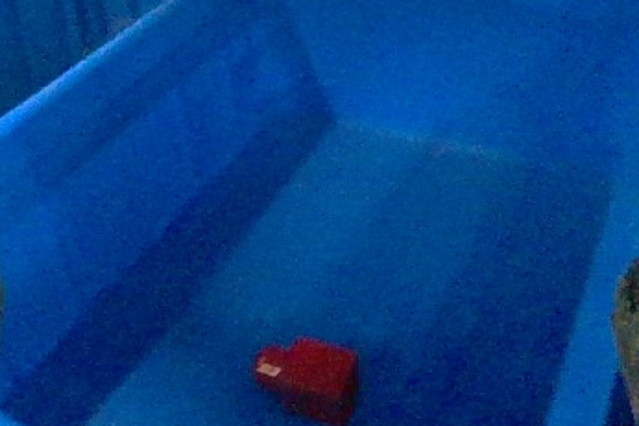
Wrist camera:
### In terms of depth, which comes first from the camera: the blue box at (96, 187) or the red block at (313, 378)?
The red block

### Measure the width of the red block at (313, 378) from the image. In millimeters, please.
60 mm

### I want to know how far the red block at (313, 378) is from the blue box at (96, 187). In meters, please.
0.182 m

